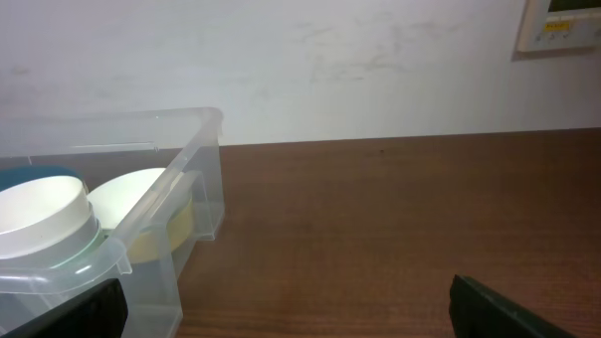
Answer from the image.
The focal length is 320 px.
<question>From the wrist camera view, is the white bowl seen at x=9, y=234 on the gripper's left side? (yes/no)</question>
<answer>yes</answer>
<question>The white bowl seen at x=9, y=234 — how far ahead of the fingertips along the approach axis (centimetres)?</question>
<answer>Estimated 10.2 cm.</answer>
